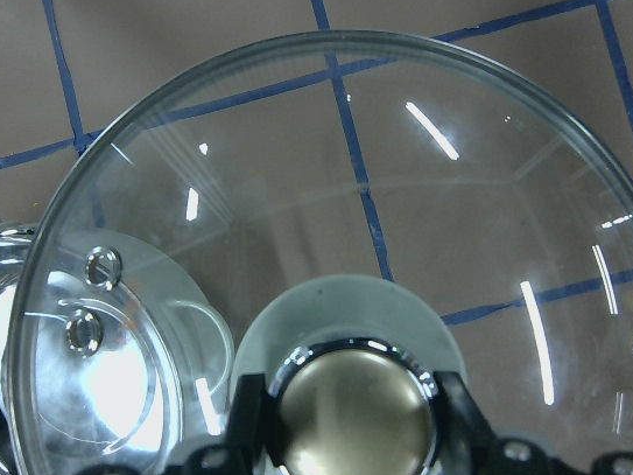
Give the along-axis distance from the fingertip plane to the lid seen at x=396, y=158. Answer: 31.1 cm.
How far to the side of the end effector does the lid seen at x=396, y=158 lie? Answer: 6.3 cm to the right.
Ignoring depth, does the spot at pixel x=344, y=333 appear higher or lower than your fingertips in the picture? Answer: Higher.
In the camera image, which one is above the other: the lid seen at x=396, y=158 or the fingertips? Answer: The lid seen at x=396, y=158.
